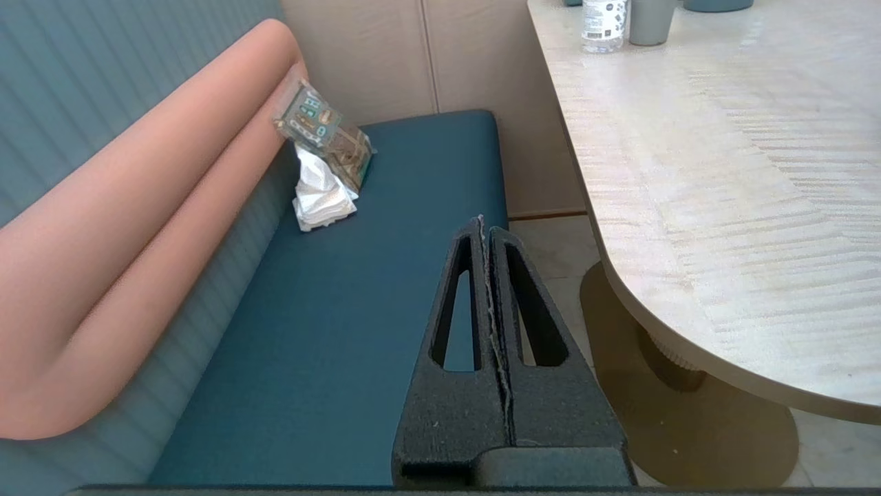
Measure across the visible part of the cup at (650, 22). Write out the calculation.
Physical span: about 6.3 cm
Edge pixels: (630, 22), (670, 23)
Span in the image = sqrt((670 - 630)^2 + (23 - 22)^2) = 40 px
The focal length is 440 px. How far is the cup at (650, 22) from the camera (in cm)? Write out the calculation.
Distance = focal length * physical span / span in the image = 440 * 6.3 / 40 = 69.3 cm
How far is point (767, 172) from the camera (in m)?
0.438
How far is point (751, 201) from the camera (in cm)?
40.8
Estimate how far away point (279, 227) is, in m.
1.054
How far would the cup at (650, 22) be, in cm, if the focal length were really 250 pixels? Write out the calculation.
Distance = focal length * physical span / span in the image = 250 * 6.3 / 40 = 39.4 cm
